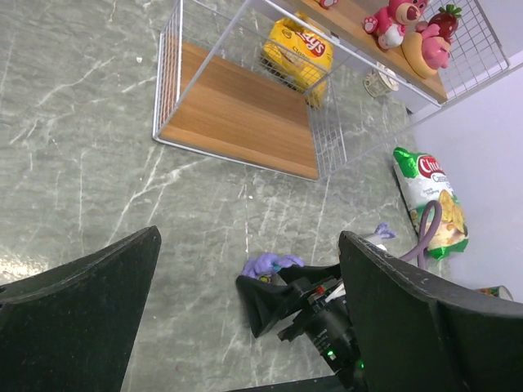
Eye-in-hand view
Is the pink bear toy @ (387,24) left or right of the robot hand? I'd say right.
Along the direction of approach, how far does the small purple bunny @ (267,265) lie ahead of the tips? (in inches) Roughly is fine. Close to 4 inches.
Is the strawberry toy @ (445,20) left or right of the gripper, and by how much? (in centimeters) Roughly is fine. Roughly 21 centimeters to the right.
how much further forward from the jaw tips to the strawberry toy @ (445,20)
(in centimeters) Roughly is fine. 30 centimeters ahead.
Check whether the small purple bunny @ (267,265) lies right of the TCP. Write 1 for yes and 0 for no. 1
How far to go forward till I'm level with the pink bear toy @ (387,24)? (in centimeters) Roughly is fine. Roughly 26 centimeters ahead of the tips.
